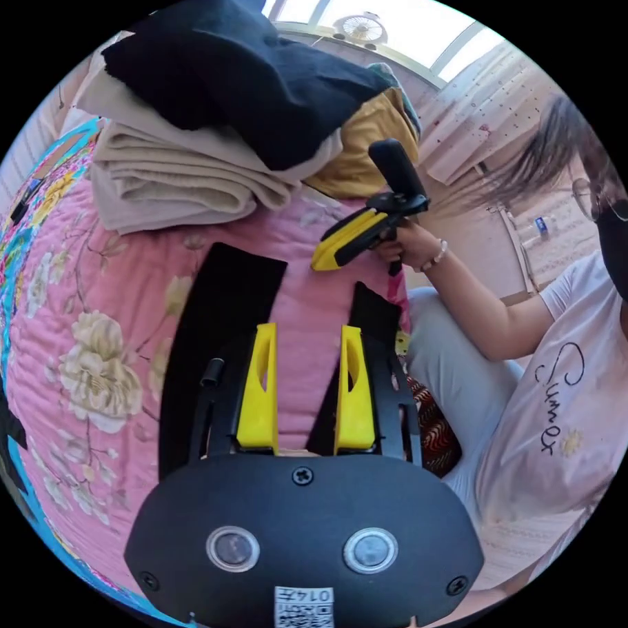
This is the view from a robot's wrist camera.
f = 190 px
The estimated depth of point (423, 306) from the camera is 43.2 cm.
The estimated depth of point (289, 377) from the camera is 29.8 cm.
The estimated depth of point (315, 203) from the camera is 40.3 cm.
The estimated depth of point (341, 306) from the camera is 35.6 cm.
